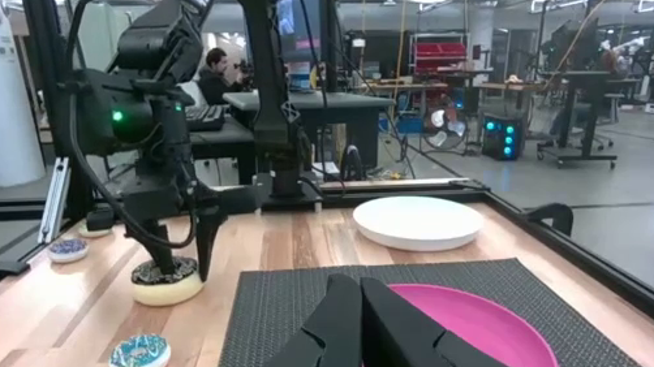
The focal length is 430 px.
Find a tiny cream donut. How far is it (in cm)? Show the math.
Position in the image: (170, 289)
Edges: (133, 287), (198, 276)
Size in the image = √((198 − 133)² + (287 − 276)²) = 66 px
True size ≈ 6.8 cm
Distance from the camera = focal length × true size ÷ size in the image = 430 × 6.8 ÷ 66 = 44.3 cm
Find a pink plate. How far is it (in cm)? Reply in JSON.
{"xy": [477, 319], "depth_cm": 39.9}
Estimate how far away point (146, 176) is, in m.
0.42
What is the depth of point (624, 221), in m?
2.73
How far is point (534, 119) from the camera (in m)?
3.89
